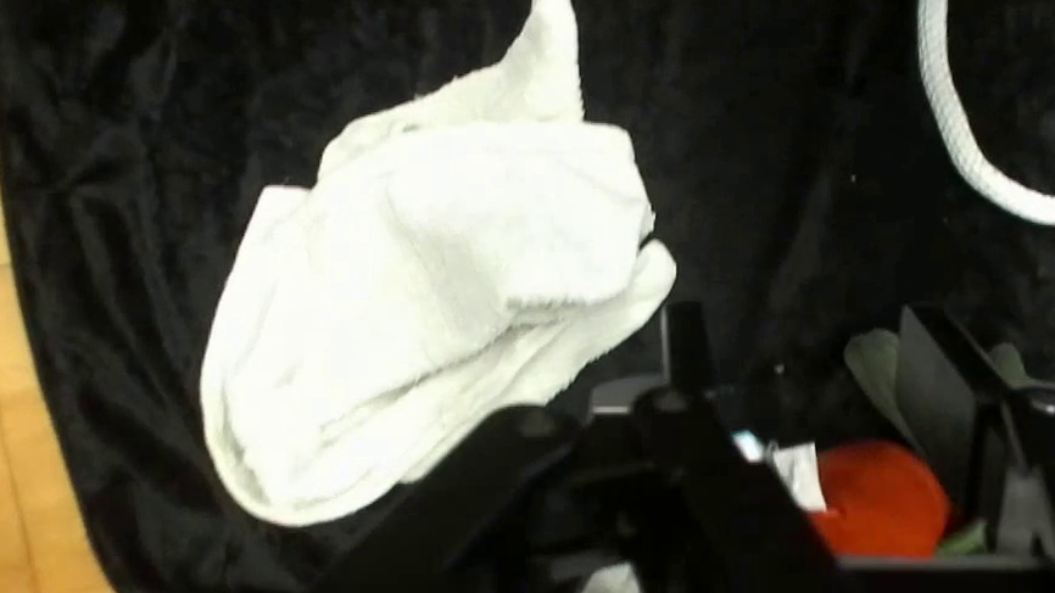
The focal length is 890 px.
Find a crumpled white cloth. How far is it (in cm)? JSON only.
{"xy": [436, 269], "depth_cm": 36.5}
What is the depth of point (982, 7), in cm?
44.6
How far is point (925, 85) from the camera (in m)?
0.443
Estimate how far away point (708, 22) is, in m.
0.437
